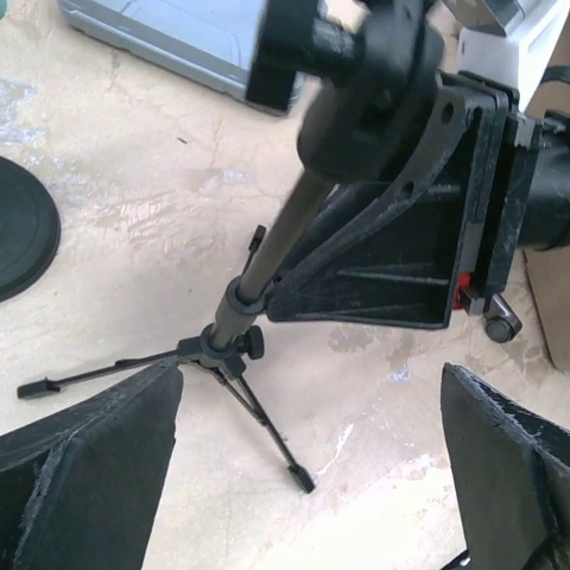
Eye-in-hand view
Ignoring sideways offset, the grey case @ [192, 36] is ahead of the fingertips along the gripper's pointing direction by 328 mm.
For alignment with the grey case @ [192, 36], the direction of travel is left.
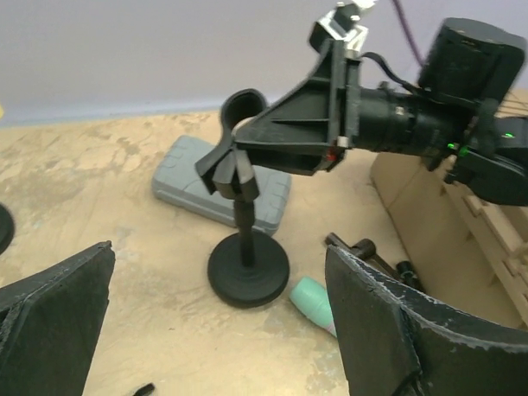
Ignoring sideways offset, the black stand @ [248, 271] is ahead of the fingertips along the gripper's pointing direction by 163 mm.
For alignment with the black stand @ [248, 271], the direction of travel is right.
